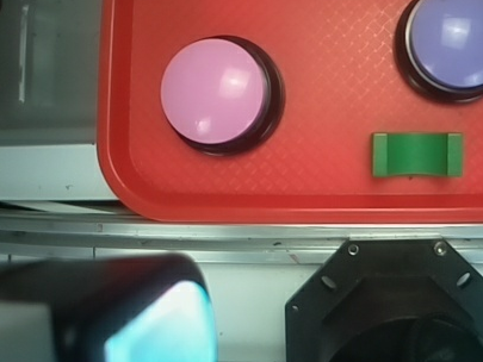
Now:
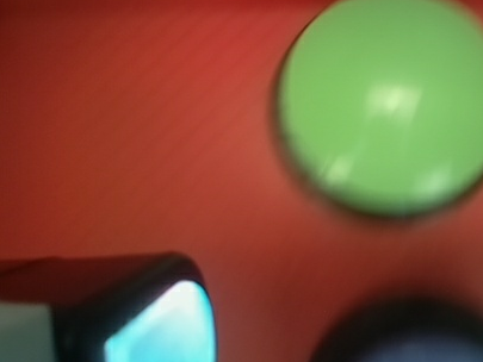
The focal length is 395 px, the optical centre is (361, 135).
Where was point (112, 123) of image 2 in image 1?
out of view
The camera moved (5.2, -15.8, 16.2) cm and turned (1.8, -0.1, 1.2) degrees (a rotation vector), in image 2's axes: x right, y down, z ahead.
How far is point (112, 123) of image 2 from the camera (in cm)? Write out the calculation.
In image 1: out of view, so can't triangulate
Depth ≈ 14.3 cm
